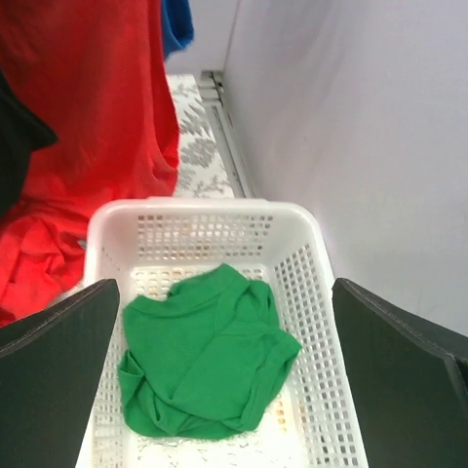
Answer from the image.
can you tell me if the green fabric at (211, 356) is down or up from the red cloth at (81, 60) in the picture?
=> down
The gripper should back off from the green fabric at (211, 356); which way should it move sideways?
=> right
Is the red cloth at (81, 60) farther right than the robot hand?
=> No.
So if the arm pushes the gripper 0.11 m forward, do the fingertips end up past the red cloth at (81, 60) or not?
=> No.
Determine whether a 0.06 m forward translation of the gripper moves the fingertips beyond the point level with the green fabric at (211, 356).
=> No.
